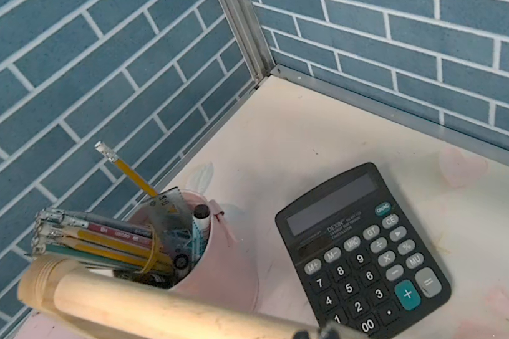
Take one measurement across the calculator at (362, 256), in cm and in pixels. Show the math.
True size ≈ 12.1 cm
Edges: (305, 291), (414, 225)
Size in the image = √((414 − 305)² + (291 − 225)²) = 127 px
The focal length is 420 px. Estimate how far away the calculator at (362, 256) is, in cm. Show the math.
Depth = focal length × true size / size in the image = 420 × 12.1 / 127 = 40.0 cm
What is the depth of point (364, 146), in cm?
51.2
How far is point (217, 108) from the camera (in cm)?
66.6
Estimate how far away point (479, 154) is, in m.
0.47
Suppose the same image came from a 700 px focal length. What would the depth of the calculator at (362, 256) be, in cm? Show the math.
Depth = focal length × true size / size in the image = 700 × 12.1 / 127 = 66.7 cm
